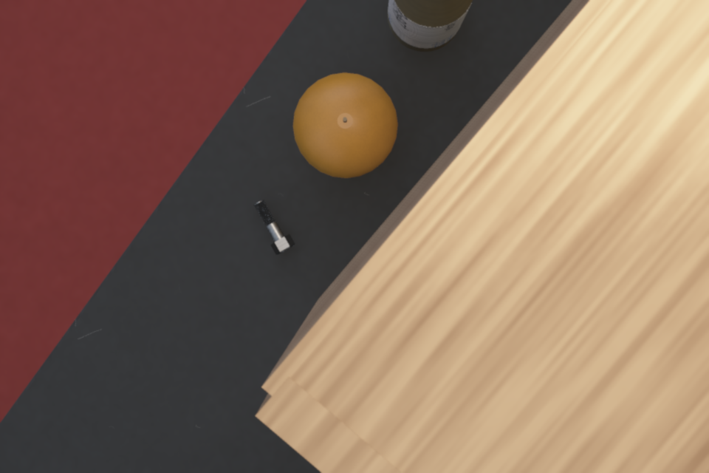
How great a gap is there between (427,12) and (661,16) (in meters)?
0.38

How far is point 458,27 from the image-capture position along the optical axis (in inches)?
29.79

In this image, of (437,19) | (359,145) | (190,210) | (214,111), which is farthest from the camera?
(214,111)

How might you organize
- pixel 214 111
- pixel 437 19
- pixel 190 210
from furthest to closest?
pixel 214 111
pixel 190 210
pixel 437 19

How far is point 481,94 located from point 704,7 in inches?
19.35

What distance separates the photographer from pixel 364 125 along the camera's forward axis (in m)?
0.74

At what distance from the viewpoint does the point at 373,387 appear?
0.31m

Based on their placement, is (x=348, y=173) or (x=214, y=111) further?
(x=214, y=111)

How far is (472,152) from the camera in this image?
12.10 inches

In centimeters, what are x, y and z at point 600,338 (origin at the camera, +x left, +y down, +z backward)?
(-6.2, 2.6, -30.7)

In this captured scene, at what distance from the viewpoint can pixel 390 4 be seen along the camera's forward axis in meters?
0.74

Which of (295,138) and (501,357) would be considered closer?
(501,357)

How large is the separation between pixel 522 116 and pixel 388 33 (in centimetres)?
50.2

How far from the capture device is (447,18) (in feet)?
2.27

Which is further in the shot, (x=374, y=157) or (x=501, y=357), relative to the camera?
(x=374, y=157)

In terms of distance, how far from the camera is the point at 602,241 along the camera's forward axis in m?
0.31

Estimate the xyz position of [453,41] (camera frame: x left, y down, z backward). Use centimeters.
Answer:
(-6.5, -12.9, -79.8)

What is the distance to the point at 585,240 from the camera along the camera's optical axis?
0.31 m

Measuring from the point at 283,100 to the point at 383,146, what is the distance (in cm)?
8.8

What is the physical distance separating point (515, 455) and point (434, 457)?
20 mm

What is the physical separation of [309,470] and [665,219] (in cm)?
52.5

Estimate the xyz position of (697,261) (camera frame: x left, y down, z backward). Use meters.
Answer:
(-0.087, 0.006, -0.307)

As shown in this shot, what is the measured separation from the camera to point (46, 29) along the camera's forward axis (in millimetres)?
1663
